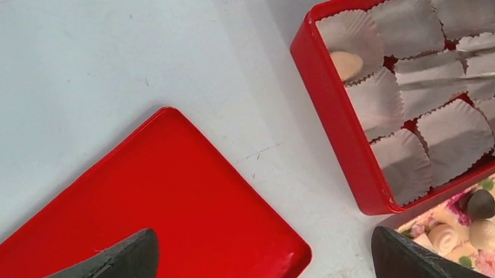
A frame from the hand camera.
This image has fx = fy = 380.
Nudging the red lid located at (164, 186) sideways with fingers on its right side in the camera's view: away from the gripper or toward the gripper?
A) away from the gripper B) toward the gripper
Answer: A) away from the gripper
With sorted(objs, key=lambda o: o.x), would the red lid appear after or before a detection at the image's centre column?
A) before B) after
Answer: A) before
